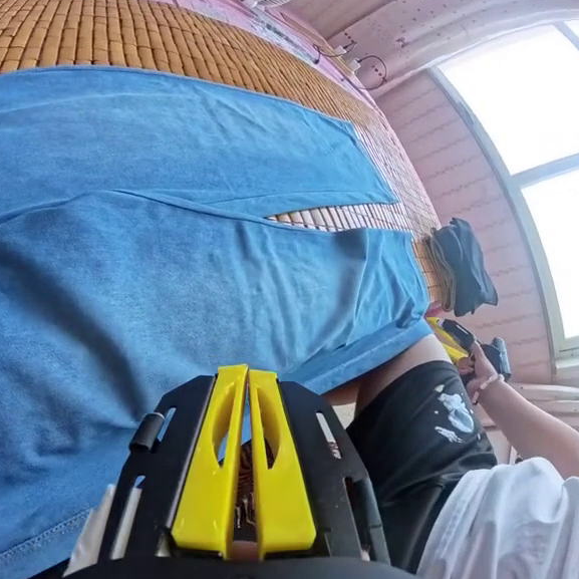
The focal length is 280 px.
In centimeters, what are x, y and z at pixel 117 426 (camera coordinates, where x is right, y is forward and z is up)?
(-12.6, 16.4, -9.5)

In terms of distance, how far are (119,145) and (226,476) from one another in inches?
12.30

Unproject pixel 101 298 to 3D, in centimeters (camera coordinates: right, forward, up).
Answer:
(-13.6, 18.0, 0.0)

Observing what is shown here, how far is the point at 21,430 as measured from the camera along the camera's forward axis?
0.360 ft

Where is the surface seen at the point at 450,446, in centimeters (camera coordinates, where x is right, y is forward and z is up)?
(23.8, 32.5, -20.3)

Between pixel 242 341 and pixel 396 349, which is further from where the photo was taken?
pixel 396 349

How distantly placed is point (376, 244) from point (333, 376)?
0.31 metres

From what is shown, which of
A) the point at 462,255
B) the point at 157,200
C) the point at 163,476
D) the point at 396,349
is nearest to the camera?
the point at 163,476

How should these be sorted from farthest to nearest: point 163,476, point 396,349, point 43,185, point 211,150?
1. point 396,349
2. point 211,150
3. point 43,185
4. point 163,476

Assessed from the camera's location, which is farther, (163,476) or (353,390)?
(353,390)

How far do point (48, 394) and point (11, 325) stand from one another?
5.5cm

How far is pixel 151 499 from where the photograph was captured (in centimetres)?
5.1

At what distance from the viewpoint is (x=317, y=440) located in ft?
0.26

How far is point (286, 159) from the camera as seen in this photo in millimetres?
441

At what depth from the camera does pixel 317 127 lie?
0.60 meters

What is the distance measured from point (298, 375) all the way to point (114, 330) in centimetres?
20.1

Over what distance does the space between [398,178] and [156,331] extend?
0.98 metres

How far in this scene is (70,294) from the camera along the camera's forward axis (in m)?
0.16

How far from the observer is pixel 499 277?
1529mm

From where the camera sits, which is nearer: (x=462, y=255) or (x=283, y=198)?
(x=283, y=198)

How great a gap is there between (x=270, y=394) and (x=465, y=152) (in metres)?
2.07

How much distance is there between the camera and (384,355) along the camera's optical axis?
1.407 ft

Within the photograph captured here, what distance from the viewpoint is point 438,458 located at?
0.31 m
